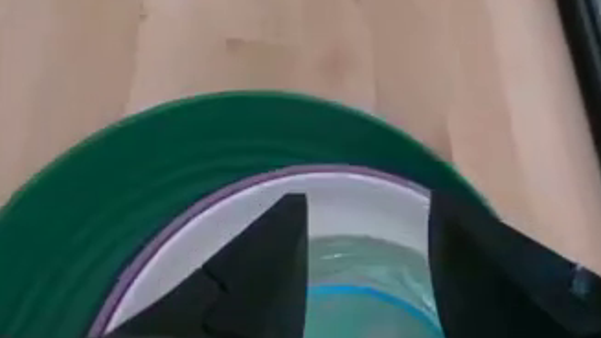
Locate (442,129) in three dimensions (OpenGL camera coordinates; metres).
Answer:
(0.086, 0.024, -0.361)

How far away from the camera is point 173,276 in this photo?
0.218 metres

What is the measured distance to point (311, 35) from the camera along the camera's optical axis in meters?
0.355

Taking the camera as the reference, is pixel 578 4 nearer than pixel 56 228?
No

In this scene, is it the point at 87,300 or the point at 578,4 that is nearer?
the point at 87,300

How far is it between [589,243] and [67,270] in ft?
0.971

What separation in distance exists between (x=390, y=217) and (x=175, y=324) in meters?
0.201

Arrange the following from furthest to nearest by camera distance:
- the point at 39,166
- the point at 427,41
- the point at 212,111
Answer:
the point at 427,41 > the point at 39,166 > the point at 212,111

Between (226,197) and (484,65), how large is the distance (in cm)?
23.3

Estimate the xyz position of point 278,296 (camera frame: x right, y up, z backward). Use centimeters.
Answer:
(-0.3, -1.5, -7.1)

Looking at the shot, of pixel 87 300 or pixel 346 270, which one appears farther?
pixel 346 270

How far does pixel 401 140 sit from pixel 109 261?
134mm

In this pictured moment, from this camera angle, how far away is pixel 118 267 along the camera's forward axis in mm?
230

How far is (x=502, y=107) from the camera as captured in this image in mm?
384

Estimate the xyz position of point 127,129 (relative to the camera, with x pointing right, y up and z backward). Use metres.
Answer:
(-0.066, 0.016, -0.230)

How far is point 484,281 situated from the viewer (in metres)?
0.081

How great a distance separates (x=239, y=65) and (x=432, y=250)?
24.5 centimetres

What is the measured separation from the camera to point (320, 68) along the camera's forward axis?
0.349 m

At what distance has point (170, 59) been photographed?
0.319 metres

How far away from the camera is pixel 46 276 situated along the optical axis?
0.721ft

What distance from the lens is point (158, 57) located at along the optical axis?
12.49 inches

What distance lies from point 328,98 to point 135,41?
112mm

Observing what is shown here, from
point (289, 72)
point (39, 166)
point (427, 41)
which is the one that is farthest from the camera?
point (427, 41)
